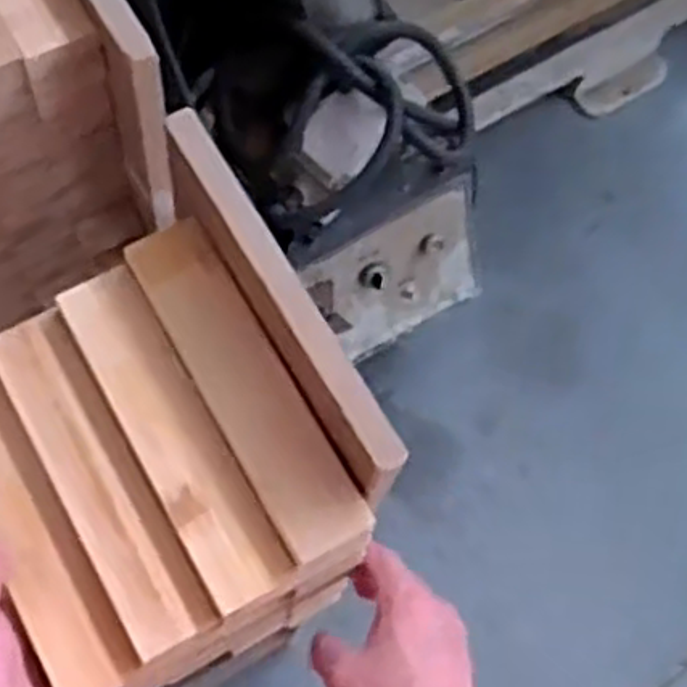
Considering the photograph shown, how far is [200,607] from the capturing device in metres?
0.49

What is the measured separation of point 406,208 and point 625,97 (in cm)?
58.5

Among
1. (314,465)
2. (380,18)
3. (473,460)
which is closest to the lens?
(314,465)

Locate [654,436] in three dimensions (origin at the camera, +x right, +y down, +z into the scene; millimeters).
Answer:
(430, 130, 1448)

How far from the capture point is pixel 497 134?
158.1 centimetres

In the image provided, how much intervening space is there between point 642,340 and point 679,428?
0.14 metres

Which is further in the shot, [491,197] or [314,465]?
[491,197]

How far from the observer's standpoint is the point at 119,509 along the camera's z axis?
50.9 cm

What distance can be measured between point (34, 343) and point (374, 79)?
637mm

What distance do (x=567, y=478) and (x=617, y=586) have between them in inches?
6.18

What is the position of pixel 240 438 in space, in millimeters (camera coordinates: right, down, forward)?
(-50, 46, 502)

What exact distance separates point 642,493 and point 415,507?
12.19 inches

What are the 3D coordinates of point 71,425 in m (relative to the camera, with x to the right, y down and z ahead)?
(-0.138, 0.042, 0.522)

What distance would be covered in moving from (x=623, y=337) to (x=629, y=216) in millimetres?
197

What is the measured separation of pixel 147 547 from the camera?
50.1 cm

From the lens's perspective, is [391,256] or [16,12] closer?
[16,12]

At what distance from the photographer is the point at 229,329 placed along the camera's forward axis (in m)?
0.52

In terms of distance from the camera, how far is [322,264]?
3.955 ft

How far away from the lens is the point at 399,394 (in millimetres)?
1462

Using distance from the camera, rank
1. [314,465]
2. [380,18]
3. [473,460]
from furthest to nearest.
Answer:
[473,460]
[380,18]
[314,465]

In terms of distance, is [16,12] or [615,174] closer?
[16,12]

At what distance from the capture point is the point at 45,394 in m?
0.53

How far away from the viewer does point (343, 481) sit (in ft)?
1.60
